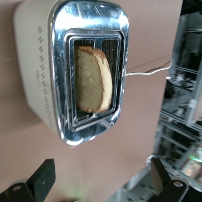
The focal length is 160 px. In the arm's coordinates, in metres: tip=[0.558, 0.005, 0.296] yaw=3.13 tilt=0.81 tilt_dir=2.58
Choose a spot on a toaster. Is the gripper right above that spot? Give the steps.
Toaster: pixel (37, 80)
Going straight down, the gripper lands at: (17, 80)
Gap right in the picture: about 0.010 m
Gap up in the picture: about 0.030 m
Picture right, in the arm's axes = (cos(yaw), sin(yaw)) = (cos(3.13), sin(3.13)) = (-1.000, 0.012)
Picture up, in the arm's axes = (-sin(yaw), cos(yaw)) = (-0.012, -1.000)
Move = gap right * picture right + gap up * picture up = 0.010 * (-1.000, 0.012) + 0.030 * (-0.012, -1.000) = (-0.010, -0.030) m
Target = tip + move = (0.558, 0.005) + (-0.010, -0.030) = (0.548, -0.025) m
Length of the move = sqrt((-0.010)^2 + (-0.030)^2) = 0.032 m
Lined up (within 0.02 m)? 0.032 >= 0.02, so no
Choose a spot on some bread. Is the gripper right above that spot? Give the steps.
Bread: pixel (92, 80)
Going straight down, the gripper lands at: (17, 80)
Gap right in the picture: about 0.061 m
Gap up in the picture: about 0.042 m
Picture right, in the arm's axes = (cos(yaw), sin(yaw)) = (cos(3.13), sin(3.13)) = (-1.000, 0.012)
Picture up, in the arm's axes = (-sin(yaw), cos(yaw)) = (-0.012, -1.000)
Move = gap right * picture right + gap up * picture up = 0.061 * (-1.000, 0.012) + 0.042 * (-0.012, -1.000) = (-0.062, -0.041) m
Target = tip + move = (0.558, 0.005) + (-0.062, -0.041) = (0.496, -0.036) m
Length of the move = sqrt((-0.062)^2 + (-0.041)^2) = 0.074 m
Lined up (within 0.02 m)? 0.074 >= 0.02, so no
